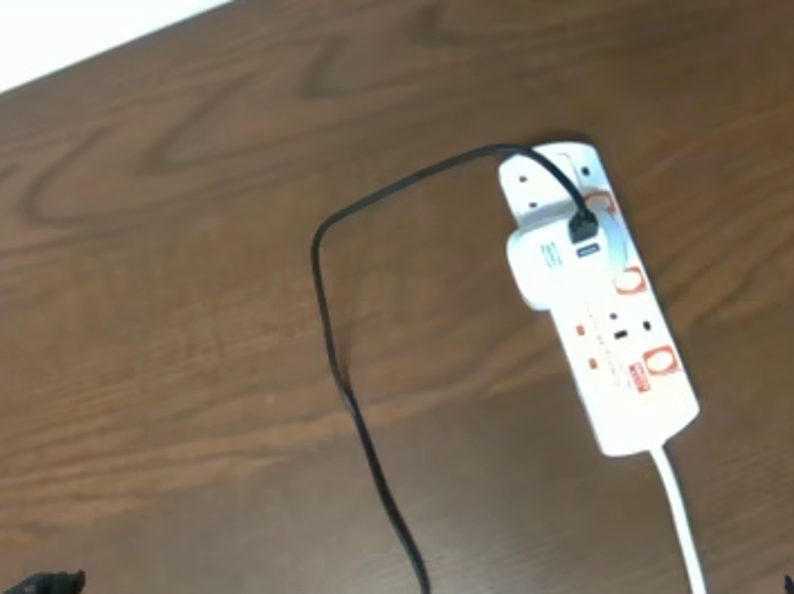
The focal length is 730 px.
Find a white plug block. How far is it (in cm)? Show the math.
Position in the image: (581, 282)
Edge pixels: (535, 162), (652, 449)
Size in the image = sqrt((652 - 535)**2 + (449 - 162)**2) = 310 px
True size ~ 19.8 cm
Depth = focal length * true size / size in the image = 730 * 19.8 / 310 = 46.6 cm
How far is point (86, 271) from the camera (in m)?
0.552
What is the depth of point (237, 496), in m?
0.508
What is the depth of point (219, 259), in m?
0.536
